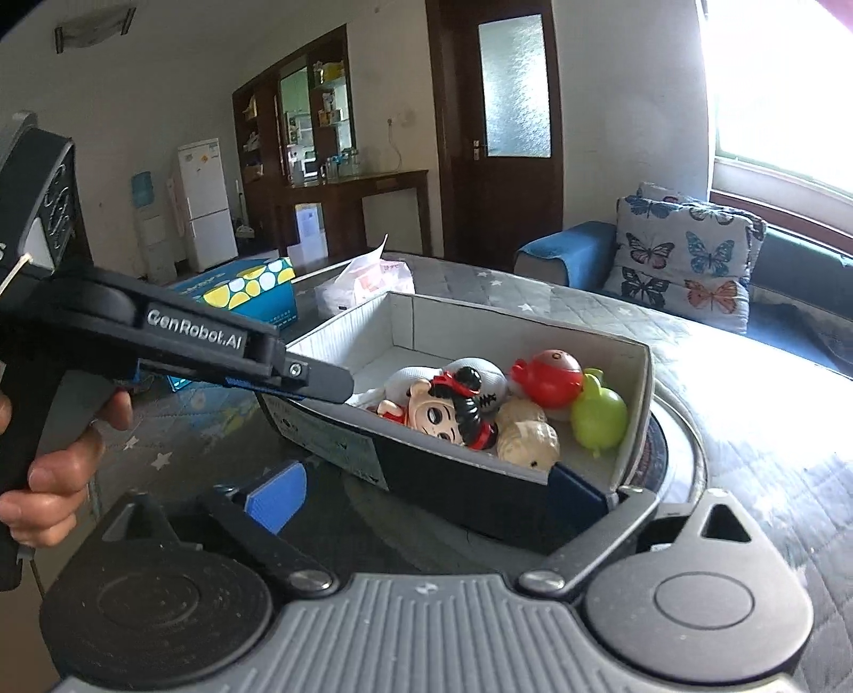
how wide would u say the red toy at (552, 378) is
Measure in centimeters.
around 4.7 centimeters
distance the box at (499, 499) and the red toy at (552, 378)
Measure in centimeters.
around 12.5 centimeters
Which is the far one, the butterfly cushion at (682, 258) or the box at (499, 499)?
the butterfly cushion
